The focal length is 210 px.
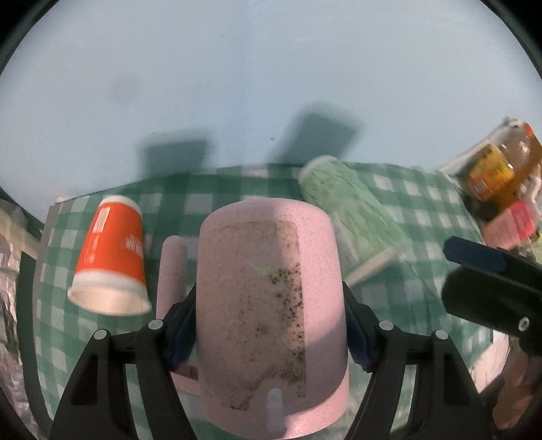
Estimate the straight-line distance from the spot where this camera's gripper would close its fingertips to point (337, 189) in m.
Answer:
0.115

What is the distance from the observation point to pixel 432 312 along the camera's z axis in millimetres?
206

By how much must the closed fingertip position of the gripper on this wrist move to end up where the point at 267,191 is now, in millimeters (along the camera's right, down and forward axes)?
(-3, -82, 132)

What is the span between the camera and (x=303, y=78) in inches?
6.58

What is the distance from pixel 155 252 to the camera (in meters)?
0.211

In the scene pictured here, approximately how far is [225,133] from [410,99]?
0.793 feet

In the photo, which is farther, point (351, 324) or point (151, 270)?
point (151, 270)

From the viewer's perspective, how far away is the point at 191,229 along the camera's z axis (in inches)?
9.02

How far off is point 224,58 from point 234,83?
0.102 feet

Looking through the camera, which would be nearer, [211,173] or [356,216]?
[356,216]

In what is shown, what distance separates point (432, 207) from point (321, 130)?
0.245 m

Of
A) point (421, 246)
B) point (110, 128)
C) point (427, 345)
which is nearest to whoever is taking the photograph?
point (427, 345)

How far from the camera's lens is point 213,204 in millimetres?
246

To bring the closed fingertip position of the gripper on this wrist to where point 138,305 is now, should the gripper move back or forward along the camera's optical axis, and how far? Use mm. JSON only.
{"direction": "forward", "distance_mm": 42}

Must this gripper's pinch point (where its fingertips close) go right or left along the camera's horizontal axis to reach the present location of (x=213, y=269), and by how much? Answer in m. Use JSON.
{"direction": "left", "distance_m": 0.021}

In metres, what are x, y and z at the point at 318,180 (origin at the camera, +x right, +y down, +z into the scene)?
(0.050, -0.050, 0.208)

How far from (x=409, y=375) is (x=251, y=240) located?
27.3cm

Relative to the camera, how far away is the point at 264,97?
7.29 inches

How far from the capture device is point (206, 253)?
0.080 m

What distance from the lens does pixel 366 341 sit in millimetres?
65

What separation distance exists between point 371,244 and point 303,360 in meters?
0.125

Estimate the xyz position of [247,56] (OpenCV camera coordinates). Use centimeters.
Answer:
(-2.0, -15.4, 13.9)

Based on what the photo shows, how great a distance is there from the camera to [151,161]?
23.1 cm

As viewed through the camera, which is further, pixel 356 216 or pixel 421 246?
pixel 421 246

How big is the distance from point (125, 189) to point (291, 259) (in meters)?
0.284

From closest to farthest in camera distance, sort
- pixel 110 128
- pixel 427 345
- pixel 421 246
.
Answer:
pixel 427 345
pixel 110 128
pixel 421 246

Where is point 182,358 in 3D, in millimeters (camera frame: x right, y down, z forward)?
(-35, 52, 66)
